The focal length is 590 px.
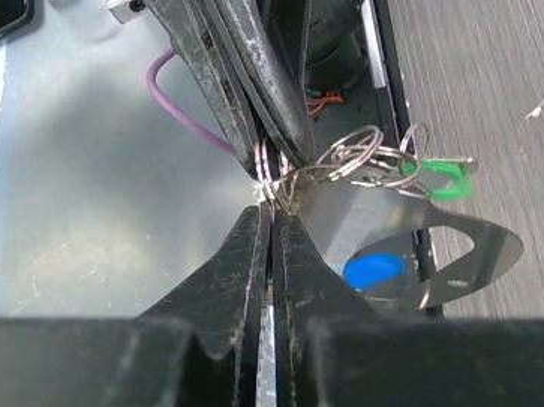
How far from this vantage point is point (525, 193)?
443mm

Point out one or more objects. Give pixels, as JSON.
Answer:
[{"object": "keyring", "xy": [352, 157]}, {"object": "blue key", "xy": [372, 270]}, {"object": "green key", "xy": [444, 183]}]

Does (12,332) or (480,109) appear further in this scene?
(480,109)

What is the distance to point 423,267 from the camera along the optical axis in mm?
460

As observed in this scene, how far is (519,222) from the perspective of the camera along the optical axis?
1.446 ft

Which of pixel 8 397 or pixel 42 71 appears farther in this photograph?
pixel 42 71

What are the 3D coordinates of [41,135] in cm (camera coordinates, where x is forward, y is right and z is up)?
(66.5, -26.2, 7.8)

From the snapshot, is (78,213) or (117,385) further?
(78,213)

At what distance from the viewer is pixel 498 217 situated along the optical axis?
1.465 feet

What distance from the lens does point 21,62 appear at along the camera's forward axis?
71.6 cm

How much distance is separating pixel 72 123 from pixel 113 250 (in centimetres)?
16.8

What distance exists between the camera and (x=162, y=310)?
0.285ft

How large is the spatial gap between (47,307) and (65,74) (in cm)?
27.0

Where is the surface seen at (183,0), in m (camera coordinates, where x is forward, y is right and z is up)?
(0.147, -0.023, 0.052)

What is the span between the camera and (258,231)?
127mm

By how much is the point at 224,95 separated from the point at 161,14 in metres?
0.03

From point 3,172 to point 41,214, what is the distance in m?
0.09

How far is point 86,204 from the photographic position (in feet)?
2.00
